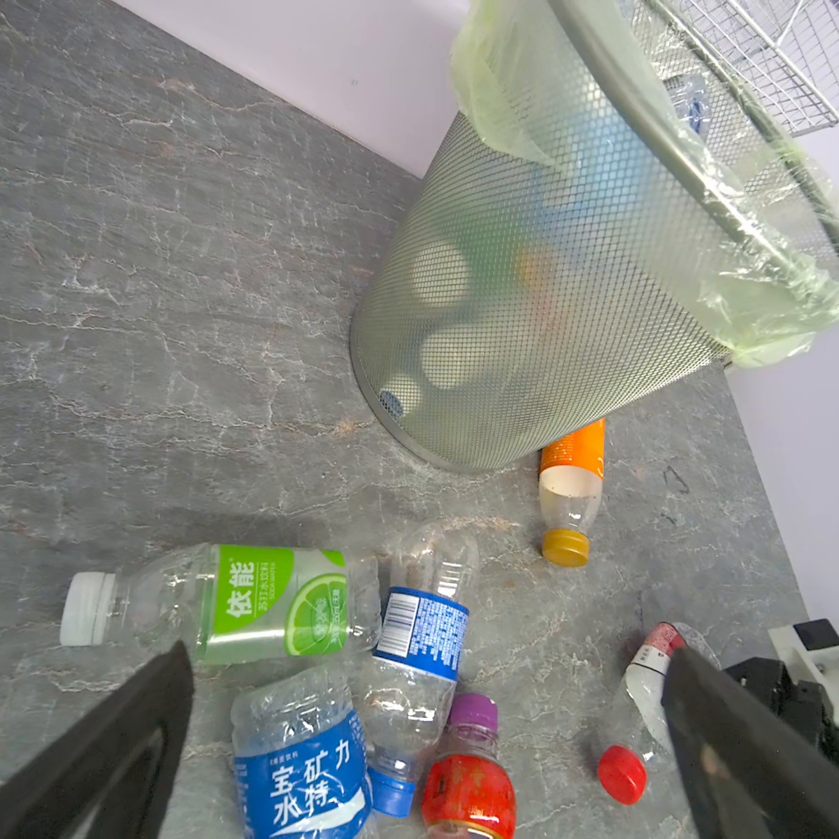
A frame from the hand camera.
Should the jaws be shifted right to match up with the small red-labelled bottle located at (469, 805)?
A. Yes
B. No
A. Yes
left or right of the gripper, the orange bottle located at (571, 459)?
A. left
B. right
B. right
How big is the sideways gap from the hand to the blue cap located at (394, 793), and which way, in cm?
Left: 1.0 centimeters
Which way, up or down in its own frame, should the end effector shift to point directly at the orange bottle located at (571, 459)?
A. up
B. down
B. down
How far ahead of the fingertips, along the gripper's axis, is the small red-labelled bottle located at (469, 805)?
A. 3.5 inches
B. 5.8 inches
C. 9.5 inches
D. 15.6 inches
A. 3.5 inches
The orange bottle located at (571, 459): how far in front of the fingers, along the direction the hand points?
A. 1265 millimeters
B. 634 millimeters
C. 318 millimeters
C. 318 millimeters
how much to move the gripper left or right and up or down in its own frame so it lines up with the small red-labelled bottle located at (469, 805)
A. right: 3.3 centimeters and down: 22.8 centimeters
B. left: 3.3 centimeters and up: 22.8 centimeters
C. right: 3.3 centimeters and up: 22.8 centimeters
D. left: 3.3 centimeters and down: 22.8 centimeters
A. right: 3.3 centimeters and down: 22.8 centimeters
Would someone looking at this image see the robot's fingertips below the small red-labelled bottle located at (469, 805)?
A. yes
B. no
B. no
